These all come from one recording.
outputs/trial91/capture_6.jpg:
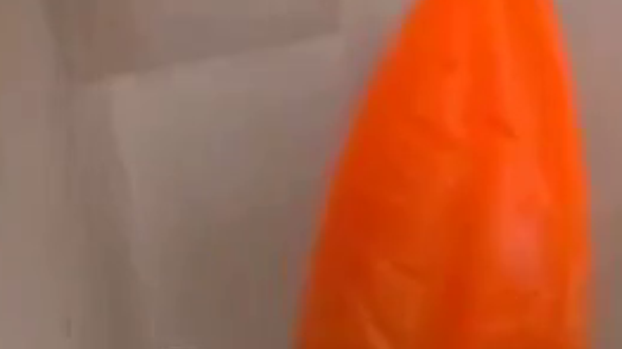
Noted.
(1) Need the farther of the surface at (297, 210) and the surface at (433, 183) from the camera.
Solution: I'd go with the surface at (297, 210).
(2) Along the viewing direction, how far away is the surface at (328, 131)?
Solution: Around 12.7cm.
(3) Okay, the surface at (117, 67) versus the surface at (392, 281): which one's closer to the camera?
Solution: I'd say the surface at (392, 281).
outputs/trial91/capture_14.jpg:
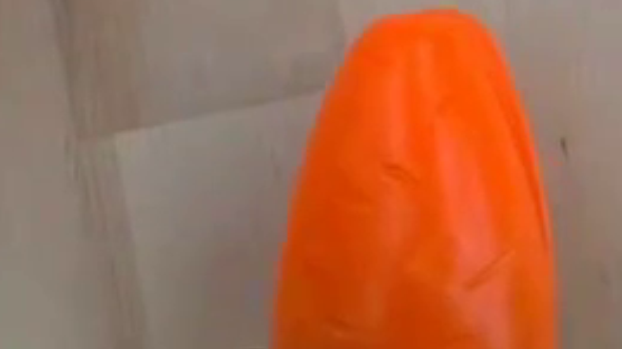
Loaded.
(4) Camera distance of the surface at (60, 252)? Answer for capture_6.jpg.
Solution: About 13.5cm.
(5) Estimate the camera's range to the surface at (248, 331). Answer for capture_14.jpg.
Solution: 12.7cm or so.
